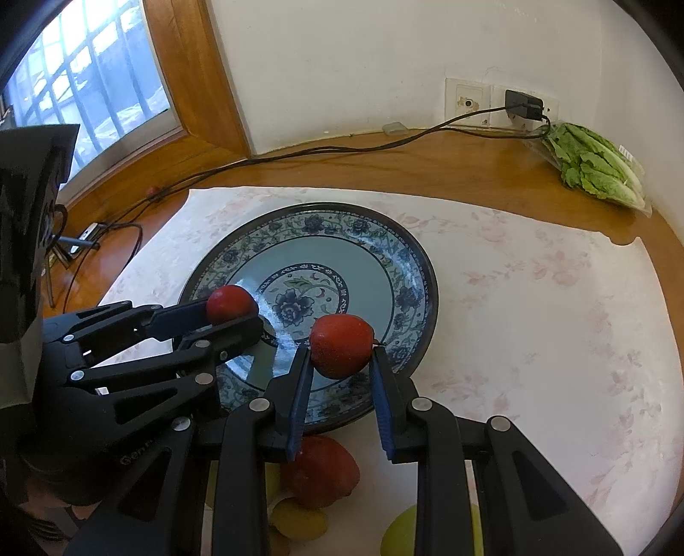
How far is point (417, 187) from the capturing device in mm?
260

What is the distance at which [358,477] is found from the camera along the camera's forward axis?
93mm

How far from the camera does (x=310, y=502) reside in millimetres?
85

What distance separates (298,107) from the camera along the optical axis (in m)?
0.336

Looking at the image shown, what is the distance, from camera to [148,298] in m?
0.199

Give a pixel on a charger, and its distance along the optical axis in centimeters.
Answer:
(524, 107), 27.2 centimeters

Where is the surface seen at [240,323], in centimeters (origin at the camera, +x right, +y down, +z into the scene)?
(-5.6, 1.9, 13.3)

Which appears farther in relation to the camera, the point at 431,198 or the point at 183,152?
the point at 183,152

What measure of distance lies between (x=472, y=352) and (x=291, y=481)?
0.118m

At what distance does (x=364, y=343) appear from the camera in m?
0.108

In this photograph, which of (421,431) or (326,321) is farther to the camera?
(326,321)

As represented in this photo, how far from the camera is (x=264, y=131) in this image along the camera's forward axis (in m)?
0.358

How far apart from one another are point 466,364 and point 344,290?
0.291 feet

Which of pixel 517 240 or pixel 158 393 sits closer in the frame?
pixel 158 393

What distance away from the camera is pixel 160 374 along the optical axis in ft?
0.265

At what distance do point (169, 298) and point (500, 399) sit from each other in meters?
0.257

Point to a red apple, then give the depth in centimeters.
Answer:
(329, 475), 8.8 centimeters

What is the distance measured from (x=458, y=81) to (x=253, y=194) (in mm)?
371

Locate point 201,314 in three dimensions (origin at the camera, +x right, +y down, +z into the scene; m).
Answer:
(-0.089, 0.017, 0.145)
